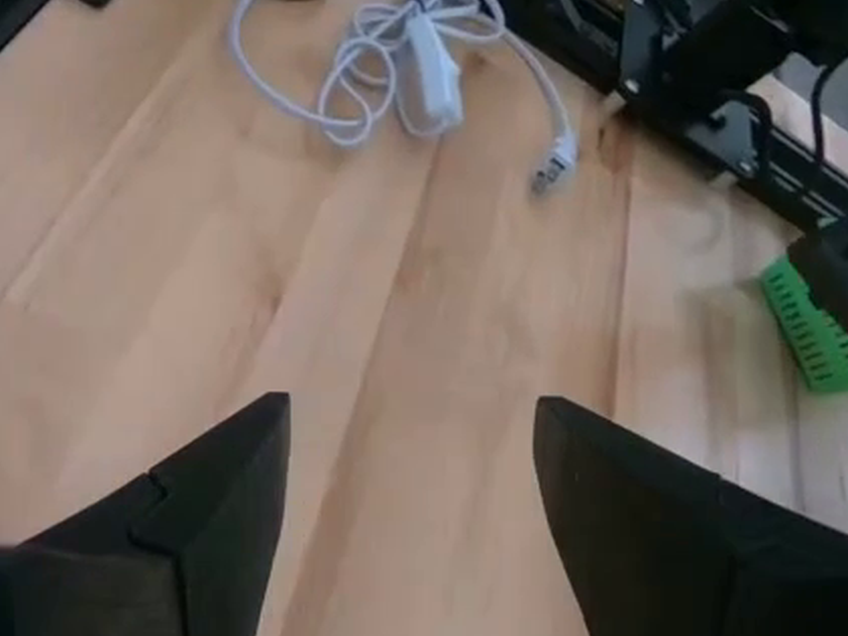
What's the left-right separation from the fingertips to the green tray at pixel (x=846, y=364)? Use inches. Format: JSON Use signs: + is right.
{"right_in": 11.4}

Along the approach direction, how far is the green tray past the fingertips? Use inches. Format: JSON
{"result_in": 10.7}

